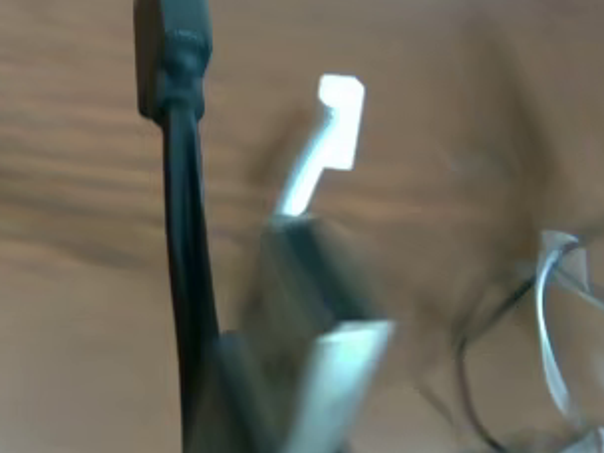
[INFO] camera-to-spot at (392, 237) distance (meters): 0.441
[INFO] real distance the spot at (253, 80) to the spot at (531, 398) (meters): 0.356
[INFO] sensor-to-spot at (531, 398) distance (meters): 0.549
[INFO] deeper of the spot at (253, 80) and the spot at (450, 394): spot at (450, 394)
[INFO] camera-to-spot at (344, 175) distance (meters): 0.416
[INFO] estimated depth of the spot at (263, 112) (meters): 0.370
